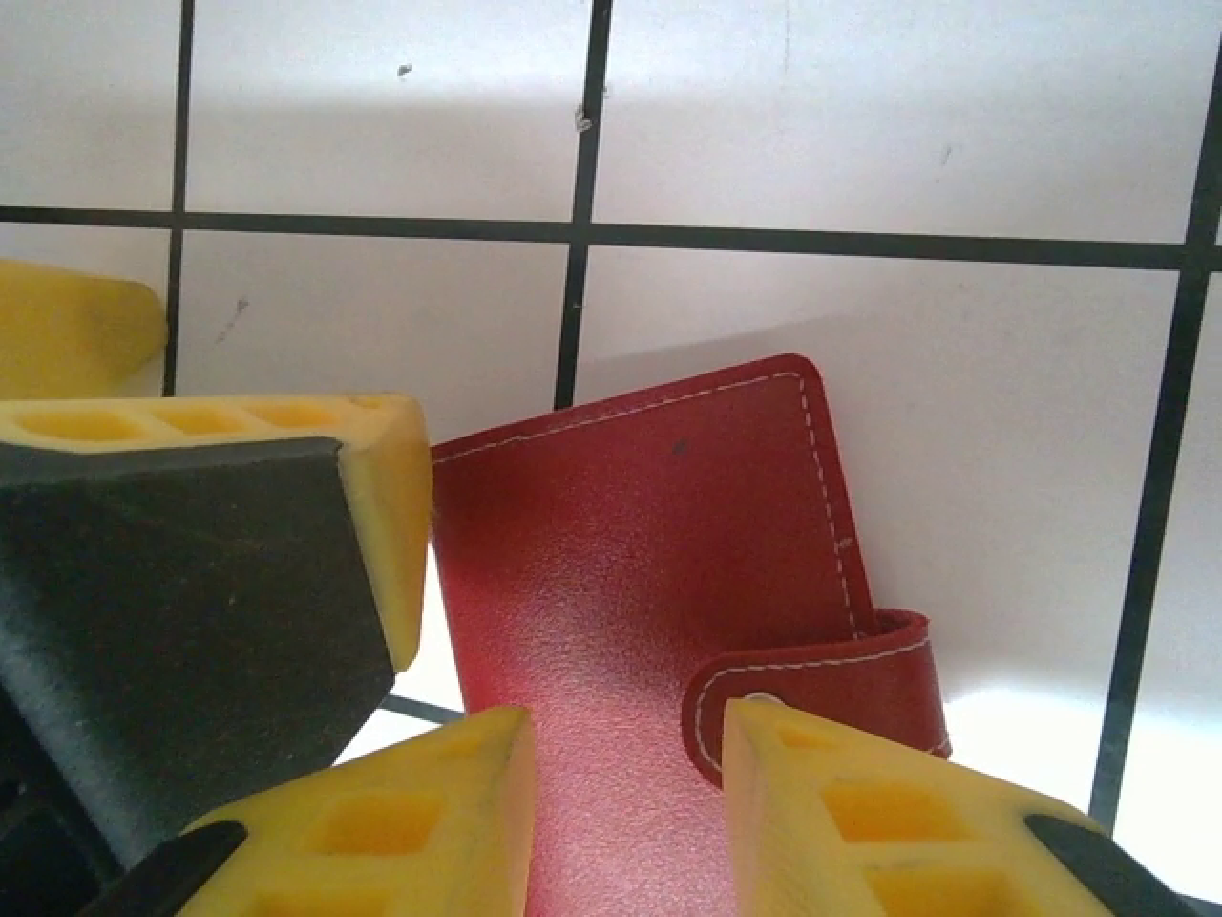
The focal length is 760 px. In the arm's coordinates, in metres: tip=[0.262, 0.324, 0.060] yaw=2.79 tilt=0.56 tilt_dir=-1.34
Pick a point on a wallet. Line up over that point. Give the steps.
Wallet: pixel (646, 549)
Going straight down, the gripper lands at: (688, 675)
Gap right in the picture ≈ -0.007 m
Gap up in the picture ≈ 0.021 m
Picture right, in the arm's axes = (cos(yaw), sin(yaw)) = (cos(2.79), sin(2.79)) = (-0.939, 0.344)
Picture up, in the arm's axes = (-sin(yaw), cos(yaw)) = (-0.344, -0.939)
Move = gap right × picture right + gap up × picture up = -0.007 × (-0.939, 0.344) + 0.021 × (-0.344, -0.939) = (-0.001, -0.022) m
New position = tip + move = (0.262, 0.324) + (-0.001, -0.022) = (0.261, 0.302) m
Distance to move = √((-0.001)² + (-0.022)²) = 0.022 m
Already lined up (within 0.02 m)? 0.022 ≥ 0.02, so no
